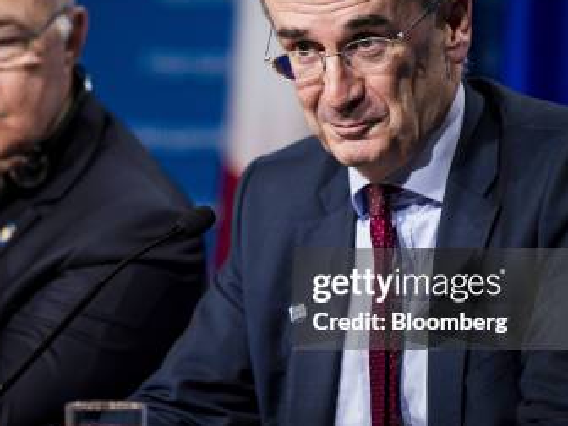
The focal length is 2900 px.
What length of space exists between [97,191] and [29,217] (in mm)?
152

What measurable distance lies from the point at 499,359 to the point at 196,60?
5215 mm

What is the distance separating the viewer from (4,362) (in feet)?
17.6

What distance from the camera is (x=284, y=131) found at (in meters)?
8.78

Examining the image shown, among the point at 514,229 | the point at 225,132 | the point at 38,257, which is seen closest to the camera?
the point at 514,229

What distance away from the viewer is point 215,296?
5.01 meters

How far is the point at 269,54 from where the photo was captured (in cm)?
478

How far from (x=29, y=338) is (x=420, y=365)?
1.19m

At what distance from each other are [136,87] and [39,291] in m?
3.96

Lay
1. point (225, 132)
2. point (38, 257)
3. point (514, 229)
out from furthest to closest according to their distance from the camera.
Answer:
1. point (225, 132)
2. point (38, 257)
3. point (514, 229)

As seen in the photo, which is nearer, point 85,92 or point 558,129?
point 558,129

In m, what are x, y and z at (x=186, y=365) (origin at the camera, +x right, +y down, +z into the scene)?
(-0.16, 0.26, 4.85)

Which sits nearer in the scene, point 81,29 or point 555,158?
point 555,158

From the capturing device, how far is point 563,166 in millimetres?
4420

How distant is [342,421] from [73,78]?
1.89m

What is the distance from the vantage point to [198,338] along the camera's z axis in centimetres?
492

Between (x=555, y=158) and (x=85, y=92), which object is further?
(x=85, y=92)

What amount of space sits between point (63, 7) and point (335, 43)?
1.75 m

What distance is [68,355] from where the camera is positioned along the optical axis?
212 inches

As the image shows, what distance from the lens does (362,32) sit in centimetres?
446

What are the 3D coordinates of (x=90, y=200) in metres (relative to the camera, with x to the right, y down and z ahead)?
(-0.39, -0.03, 5.83)

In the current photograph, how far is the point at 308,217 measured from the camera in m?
4.91

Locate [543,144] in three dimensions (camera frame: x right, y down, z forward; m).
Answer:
(0.41, -0.11, 4.56)
